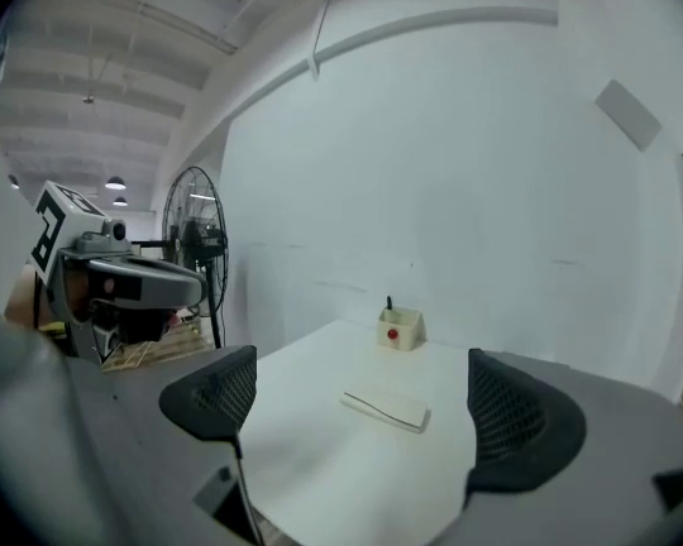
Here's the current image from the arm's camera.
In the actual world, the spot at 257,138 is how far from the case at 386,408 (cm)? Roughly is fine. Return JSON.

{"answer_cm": 158}

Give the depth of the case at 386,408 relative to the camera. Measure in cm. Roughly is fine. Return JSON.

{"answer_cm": 34}

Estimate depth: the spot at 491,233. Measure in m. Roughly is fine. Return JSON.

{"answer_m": 0.48}

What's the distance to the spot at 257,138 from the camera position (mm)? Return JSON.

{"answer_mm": 1102}

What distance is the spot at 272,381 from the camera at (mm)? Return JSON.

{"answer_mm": 432}

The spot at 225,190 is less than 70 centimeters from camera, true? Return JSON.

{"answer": false}

